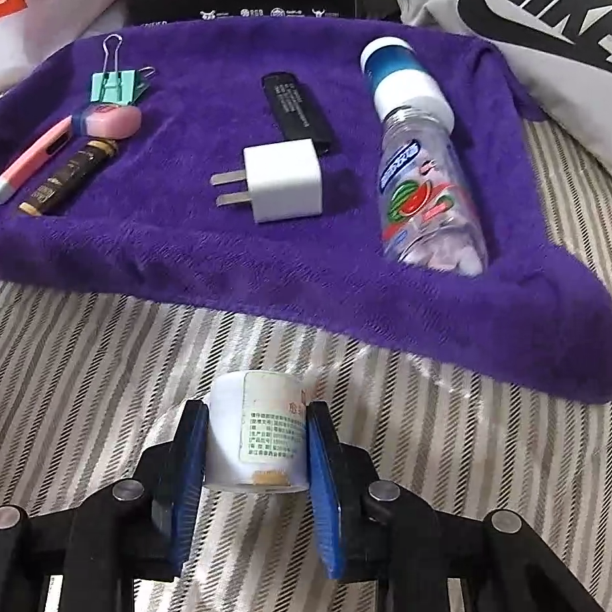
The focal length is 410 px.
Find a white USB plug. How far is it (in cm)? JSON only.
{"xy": [282, 174], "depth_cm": 15.0}
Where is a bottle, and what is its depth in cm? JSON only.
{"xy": [430, 224], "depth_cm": 12.2}
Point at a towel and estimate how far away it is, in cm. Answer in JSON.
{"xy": [142, 230], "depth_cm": 13.4}
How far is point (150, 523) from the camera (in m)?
0.070
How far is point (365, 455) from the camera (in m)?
0.090
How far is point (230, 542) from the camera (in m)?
0.114
